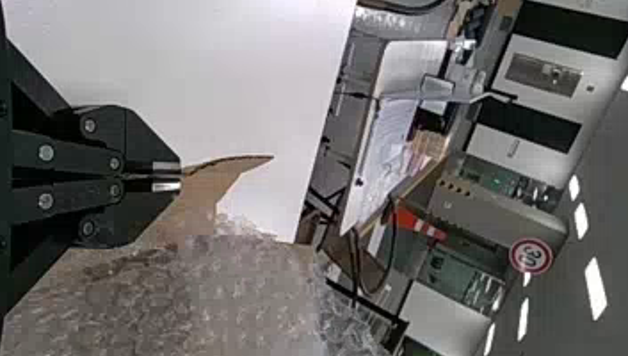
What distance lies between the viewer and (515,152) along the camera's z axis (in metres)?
9.017

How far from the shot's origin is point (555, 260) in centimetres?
687.2

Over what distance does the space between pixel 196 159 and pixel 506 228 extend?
8.415m

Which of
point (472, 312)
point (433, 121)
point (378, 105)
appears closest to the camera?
point (378, 105)

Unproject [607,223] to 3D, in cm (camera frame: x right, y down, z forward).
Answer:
(416.8, 64.6, 520.3)

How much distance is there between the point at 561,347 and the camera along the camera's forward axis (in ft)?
15.953

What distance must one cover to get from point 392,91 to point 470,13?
4.210 metres

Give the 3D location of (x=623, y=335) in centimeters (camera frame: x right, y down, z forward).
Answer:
(297.2, 151.6, 350.9)

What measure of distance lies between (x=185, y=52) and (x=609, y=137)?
8.628m

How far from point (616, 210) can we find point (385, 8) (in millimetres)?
5741

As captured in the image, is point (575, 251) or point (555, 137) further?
point (555, 137)

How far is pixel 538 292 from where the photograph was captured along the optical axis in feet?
23.375

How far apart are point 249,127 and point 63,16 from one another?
0.203m

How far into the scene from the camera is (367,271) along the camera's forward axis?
2.167 m

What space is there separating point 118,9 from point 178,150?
12.3cm

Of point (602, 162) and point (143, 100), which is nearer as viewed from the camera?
point (143, 100)

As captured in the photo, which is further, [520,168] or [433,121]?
[520,168]

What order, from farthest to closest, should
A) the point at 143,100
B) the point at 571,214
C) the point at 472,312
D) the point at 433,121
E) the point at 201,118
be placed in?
the point at 472,312
the point at 571,214
the point at 433,121
the point at 201,118
the point at 143,100

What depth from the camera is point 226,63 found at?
0.348 meters

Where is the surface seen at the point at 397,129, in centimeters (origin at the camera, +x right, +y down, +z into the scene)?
(27.5, -16.1, 125.1)

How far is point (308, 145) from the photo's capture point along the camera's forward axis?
1.749ft

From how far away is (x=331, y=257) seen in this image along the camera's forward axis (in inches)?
82.33

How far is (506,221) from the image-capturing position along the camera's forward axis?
7623 millimetres
